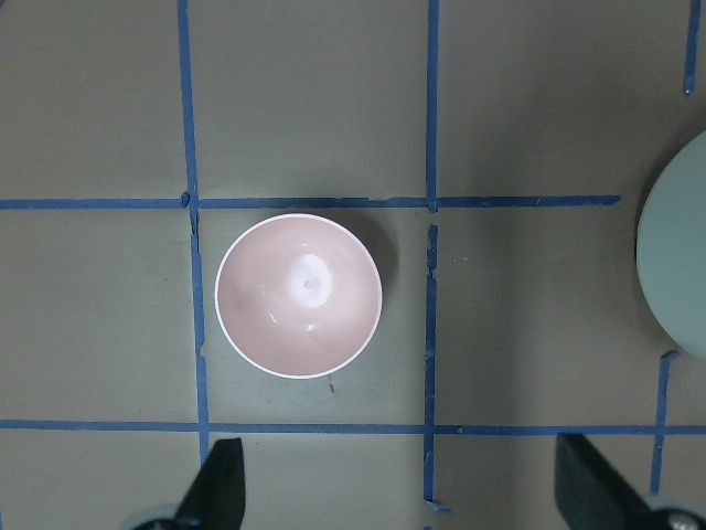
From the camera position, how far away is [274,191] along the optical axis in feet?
1.680

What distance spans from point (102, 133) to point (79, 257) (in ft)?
0.424

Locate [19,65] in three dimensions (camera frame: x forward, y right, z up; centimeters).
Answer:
(50.2, -33.2, 19.9)

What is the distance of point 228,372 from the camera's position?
0.539 metres

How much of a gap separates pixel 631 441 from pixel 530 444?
0.346ft

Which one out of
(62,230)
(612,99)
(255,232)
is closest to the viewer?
(255,232)

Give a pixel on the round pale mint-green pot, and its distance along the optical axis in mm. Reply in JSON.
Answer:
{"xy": [682, 260], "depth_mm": 439}

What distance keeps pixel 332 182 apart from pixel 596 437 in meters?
0.382

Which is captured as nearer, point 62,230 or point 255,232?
point 255,232

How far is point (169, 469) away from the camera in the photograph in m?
0.556

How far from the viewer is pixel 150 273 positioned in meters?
0.527

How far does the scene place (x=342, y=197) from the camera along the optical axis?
1.676 feet

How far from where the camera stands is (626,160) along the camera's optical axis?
496 millimetres

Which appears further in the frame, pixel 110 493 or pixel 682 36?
pixel 110 493

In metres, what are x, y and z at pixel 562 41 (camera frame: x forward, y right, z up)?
(0.483, 0.195, 0.213)

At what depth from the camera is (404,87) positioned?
1.620 feet

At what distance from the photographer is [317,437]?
0.546 m

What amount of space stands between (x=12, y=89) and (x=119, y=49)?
0.384ft
